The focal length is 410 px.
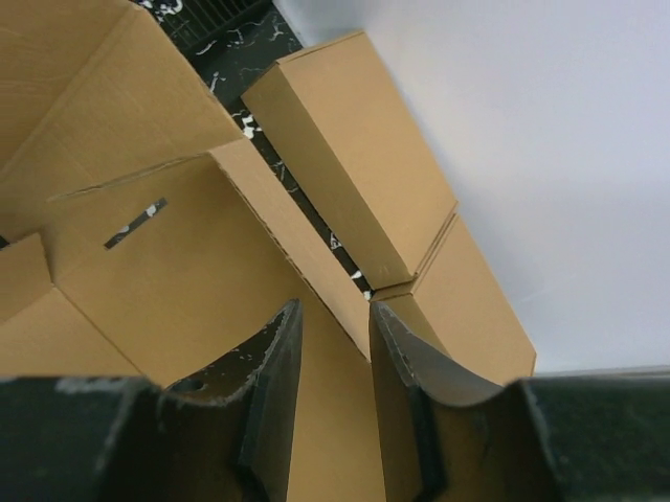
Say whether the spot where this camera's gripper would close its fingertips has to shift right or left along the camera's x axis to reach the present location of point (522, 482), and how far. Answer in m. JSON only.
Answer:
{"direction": "right", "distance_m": 0.017}

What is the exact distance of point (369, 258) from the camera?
460mm

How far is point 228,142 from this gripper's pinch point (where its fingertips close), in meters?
0.092

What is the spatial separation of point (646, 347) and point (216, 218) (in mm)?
687

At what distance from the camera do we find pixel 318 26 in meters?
0.525

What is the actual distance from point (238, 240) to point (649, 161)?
483 millimetres

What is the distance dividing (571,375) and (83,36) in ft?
2.610

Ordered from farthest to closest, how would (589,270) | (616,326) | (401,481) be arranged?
(616,326)
(589,270)
(401,481)

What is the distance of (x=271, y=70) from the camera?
0.388 m

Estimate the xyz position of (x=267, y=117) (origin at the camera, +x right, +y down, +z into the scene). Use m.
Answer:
(-0.073, -0.141, 0.417)

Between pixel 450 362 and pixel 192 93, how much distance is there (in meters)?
0.155

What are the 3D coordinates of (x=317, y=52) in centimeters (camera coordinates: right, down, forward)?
(-2.2, -21.3, 42.8)

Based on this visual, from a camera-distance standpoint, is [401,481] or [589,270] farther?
[589,270]

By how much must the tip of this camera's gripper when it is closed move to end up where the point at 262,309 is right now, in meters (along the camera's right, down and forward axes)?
(-0.040, 0.010, 0.075)

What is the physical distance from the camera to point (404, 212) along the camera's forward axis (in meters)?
0.465

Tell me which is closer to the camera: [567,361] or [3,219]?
[3,219]

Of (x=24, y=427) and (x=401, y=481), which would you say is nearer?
(x=24, y=427)

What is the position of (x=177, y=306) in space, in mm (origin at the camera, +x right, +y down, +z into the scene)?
(-97, 31, 246)

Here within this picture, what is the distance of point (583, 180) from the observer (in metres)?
0.502

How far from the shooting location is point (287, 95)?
393 millimetres

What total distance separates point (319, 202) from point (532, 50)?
28.4 cm

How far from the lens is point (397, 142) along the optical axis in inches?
19.42

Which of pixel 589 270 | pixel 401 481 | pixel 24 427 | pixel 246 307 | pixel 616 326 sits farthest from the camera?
pixel 616 326

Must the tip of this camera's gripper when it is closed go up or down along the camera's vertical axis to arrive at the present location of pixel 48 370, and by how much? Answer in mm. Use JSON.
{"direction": "down", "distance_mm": 52}

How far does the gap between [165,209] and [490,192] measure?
47.0 centimetres

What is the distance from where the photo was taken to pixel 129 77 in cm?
17.6

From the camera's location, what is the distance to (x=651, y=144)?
1.465 feet
